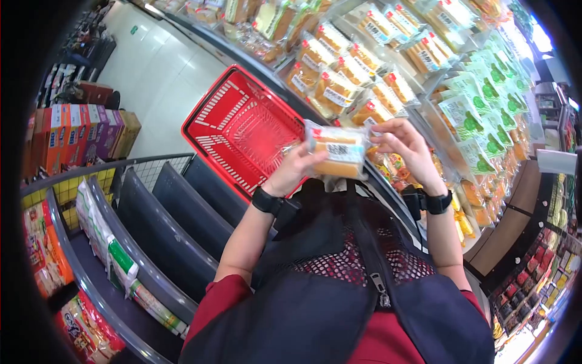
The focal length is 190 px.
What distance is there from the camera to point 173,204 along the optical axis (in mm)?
920

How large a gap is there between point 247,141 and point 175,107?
5.767ft

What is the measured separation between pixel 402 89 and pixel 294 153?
0.29 meters

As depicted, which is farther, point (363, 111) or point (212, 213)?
point (212, 213)

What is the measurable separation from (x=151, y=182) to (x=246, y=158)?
0.69 meters

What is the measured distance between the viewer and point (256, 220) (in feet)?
1.11

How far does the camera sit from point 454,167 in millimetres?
452

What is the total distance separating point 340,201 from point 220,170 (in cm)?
44.8

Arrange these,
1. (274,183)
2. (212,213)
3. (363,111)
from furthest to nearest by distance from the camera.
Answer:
(212,213), (363,111), (274,183)

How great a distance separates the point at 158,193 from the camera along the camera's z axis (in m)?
0.90

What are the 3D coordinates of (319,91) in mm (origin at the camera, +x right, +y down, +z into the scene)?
(32, -226, 389)

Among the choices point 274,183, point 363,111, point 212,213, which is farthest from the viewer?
point 212,213

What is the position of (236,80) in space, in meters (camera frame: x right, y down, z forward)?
(-0.266, -0.418, 0.590)

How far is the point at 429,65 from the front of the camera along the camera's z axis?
314 millimetres

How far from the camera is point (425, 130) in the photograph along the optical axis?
445 mm

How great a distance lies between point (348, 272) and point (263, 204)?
207mm

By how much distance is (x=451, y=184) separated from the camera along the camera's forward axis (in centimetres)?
47.8

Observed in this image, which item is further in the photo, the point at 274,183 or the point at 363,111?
the point at 363,111

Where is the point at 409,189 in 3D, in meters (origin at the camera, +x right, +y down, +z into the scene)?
(0.189, 0.000, 0.302)

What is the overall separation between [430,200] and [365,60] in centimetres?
33.2

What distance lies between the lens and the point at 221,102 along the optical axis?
2.067 feet

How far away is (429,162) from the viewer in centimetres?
25.2
